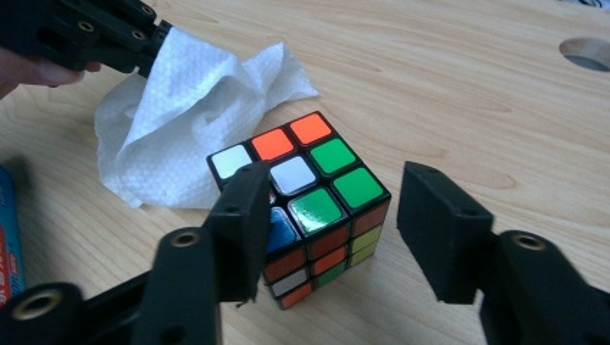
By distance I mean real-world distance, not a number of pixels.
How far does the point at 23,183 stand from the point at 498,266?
0.261 metres

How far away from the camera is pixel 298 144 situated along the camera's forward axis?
11.9 centimetres

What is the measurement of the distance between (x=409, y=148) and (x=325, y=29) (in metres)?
0.161

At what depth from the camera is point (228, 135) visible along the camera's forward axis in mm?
164

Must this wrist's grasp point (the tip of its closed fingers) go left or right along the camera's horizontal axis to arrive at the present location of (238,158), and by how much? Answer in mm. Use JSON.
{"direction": "left", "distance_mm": 33}

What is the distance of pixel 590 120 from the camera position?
0.207 meters

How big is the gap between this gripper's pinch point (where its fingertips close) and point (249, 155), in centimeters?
3.1

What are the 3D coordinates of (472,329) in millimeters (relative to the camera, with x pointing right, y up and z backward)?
(74, -69, -136)

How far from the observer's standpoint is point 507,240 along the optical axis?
0.066 metres

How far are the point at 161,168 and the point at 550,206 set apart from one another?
20.9 cm

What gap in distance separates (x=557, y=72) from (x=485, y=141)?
10.4 cm

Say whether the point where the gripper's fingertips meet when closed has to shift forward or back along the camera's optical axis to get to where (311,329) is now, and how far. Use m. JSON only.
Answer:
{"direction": "forward", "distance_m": 0.027}

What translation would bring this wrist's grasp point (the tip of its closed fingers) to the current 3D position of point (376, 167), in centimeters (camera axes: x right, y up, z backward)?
(3.5, 0.9, -8.1)

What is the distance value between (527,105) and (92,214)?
0.964 ft

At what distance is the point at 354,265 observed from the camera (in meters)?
0.157

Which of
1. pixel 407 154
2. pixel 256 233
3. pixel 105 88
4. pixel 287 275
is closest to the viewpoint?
pixel 256 233

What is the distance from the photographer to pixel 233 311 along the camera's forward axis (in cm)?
14.6

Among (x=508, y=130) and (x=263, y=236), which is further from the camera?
(x=508, y=130)

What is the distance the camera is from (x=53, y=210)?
0.612 feet

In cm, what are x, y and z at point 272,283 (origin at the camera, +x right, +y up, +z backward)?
(-1.0, -3.5, -9.8)

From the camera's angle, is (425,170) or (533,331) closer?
(533,331)

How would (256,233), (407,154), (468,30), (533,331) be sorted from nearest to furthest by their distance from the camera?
1. (533,331)
2. (256,233)
3. (407,154)
4. (468,30)

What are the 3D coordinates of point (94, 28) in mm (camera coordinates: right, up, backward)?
(-85, 58, -125)

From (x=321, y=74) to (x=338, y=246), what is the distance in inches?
7.09

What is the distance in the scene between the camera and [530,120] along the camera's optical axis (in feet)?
0.693

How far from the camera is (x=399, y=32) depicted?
11.31 inches
